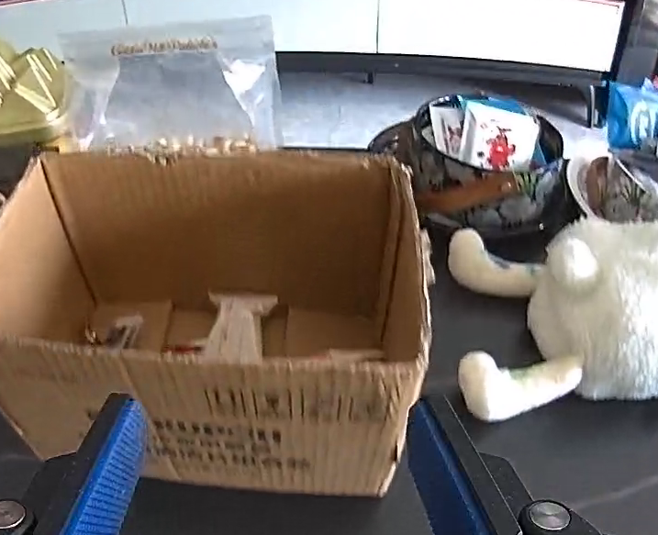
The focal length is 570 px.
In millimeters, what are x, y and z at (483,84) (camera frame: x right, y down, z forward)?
(453, -522, 1537)

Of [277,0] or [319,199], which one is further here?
[277,0]

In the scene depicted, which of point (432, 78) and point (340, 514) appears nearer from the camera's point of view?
point (340, 514)

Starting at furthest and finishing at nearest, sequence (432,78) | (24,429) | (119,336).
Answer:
(432,78) > (119,336) > (24,429)

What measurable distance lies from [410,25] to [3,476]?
131.0cm

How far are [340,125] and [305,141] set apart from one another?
114 mm

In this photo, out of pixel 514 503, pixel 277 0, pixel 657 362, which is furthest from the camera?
pixel 277 0

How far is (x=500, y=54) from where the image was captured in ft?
4.458

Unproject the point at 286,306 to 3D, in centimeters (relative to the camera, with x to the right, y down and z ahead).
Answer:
(-3.1, 2.9, 41.9)

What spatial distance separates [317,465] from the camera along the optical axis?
0.977ft

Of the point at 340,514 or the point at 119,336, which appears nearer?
the point at 340,514

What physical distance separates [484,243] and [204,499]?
1.029 ft

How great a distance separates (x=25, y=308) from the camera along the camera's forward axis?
0.317 meters

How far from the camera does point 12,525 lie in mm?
69

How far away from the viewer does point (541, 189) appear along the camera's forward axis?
0.487 m

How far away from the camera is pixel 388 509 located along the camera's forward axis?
331 millimetres

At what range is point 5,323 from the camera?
0.291 metres

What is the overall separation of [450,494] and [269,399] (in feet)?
0.526

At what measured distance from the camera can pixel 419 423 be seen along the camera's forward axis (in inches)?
4.48

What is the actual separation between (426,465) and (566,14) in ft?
4.827

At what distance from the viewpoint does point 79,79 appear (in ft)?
1.551

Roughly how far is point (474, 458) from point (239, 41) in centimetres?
44.3

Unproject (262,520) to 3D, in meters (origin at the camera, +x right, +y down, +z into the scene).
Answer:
(-0.039, 0.156, 0.323)
